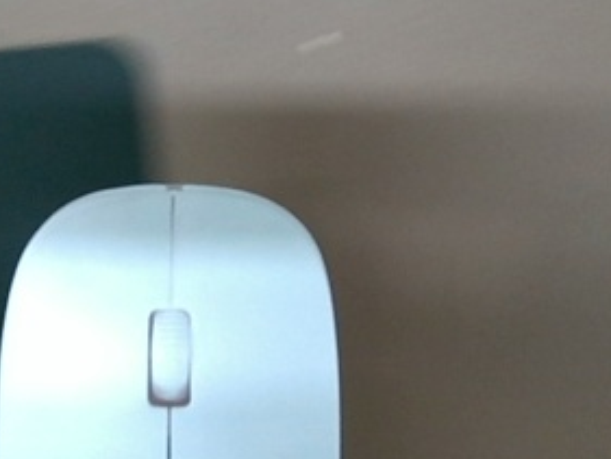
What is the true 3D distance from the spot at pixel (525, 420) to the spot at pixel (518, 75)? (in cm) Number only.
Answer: 10.2
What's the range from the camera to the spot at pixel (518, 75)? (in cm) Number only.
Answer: 23.6
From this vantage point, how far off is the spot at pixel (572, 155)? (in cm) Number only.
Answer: 24.2
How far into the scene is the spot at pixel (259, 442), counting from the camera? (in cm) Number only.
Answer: 14.2
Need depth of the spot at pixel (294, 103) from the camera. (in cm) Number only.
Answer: 23.4
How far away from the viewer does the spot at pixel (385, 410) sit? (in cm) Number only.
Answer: 25.7
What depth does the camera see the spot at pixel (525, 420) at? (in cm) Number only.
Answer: 26.0
